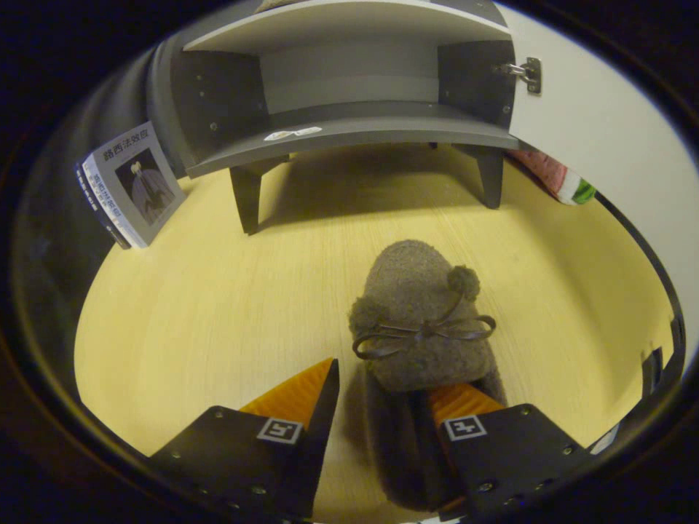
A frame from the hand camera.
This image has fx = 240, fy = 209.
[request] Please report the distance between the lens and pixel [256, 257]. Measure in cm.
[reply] It's roughly 25.8 cm from the lens.
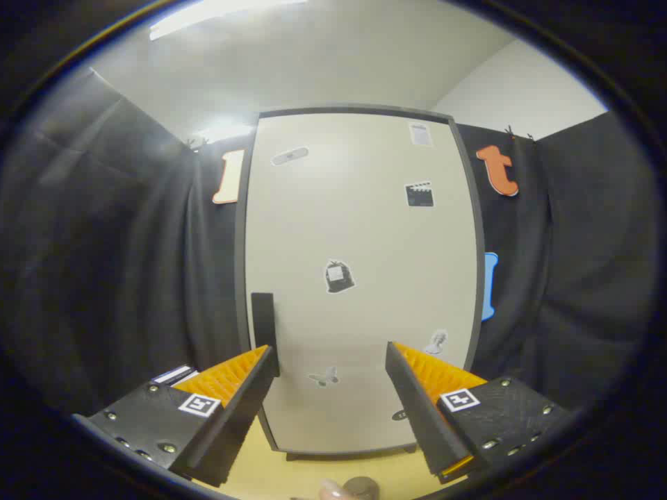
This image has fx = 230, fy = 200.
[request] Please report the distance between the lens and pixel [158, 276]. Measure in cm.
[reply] It's roughly 70.3 cm from the lens.
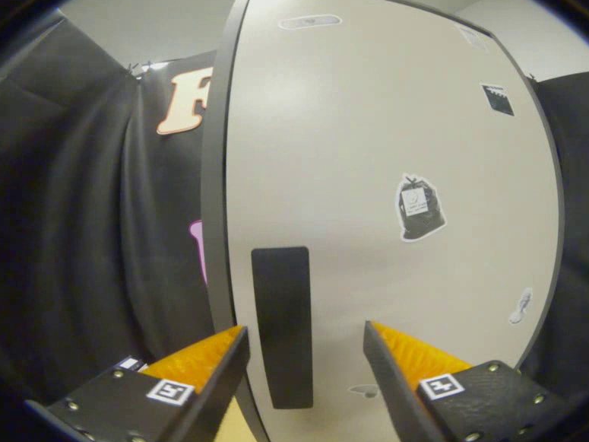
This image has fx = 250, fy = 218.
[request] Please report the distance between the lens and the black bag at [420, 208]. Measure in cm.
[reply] It's roughly 16.4 cm from the lens.
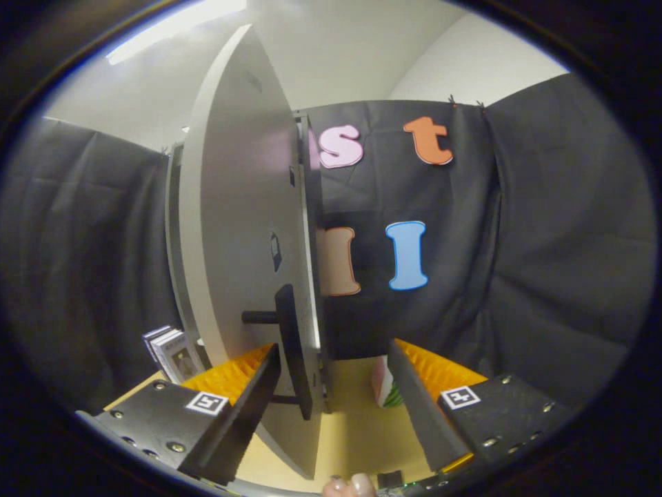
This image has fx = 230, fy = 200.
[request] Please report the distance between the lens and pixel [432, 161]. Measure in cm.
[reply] It's roughly 73.9 cm from the lens.
